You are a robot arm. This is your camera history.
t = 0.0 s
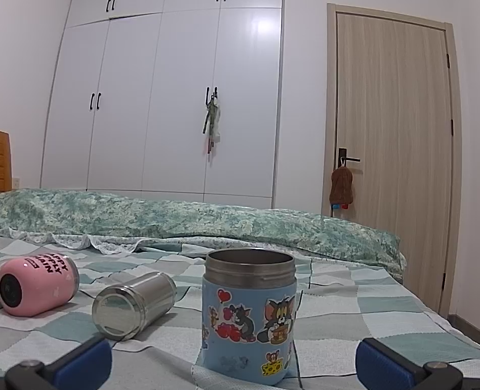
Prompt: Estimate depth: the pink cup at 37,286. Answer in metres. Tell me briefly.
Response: Maybe 0.438 meters.

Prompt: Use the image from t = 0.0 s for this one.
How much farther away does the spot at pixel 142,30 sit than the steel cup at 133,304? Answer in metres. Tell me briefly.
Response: 2.202 meters behind.

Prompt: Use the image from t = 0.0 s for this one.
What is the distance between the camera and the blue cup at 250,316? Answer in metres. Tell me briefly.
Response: 0.289 meters from the camera.

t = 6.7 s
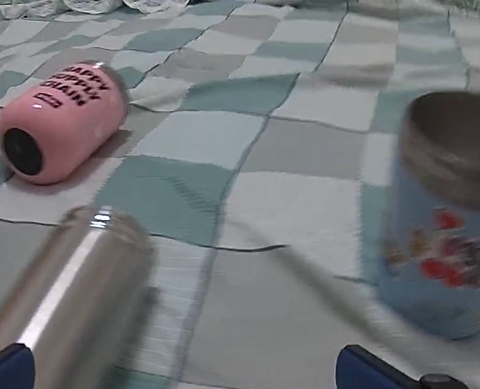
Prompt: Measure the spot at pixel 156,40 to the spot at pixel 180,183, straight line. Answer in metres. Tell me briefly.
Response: Straight line: 0.423 meters.

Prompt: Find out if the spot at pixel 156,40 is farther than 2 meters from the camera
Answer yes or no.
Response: No.

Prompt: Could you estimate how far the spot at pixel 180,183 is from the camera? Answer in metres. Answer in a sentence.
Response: That's 0.370 meters.

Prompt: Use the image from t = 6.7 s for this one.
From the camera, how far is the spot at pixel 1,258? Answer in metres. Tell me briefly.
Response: 0.300 meters, roughly.

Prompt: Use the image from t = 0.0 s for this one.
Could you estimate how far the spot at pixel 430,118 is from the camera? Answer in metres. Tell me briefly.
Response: Approximately 2.282 meters.

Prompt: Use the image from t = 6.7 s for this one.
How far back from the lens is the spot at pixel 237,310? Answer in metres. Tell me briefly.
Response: About 0.259 meters.

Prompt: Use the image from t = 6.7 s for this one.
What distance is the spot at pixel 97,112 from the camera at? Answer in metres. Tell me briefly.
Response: 0.395 meters from the camera.

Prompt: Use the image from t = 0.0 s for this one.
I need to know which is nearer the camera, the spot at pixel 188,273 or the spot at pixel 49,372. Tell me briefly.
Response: The spot at pixel 49,372, I think.

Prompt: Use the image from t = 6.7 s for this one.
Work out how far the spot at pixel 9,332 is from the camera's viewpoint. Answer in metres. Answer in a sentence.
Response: The depth is 0.174 meters.

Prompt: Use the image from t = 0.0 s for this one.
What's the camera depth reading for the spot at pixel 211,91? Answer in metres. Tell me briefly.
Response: Roughly 2.484 meters from the viewpoint.

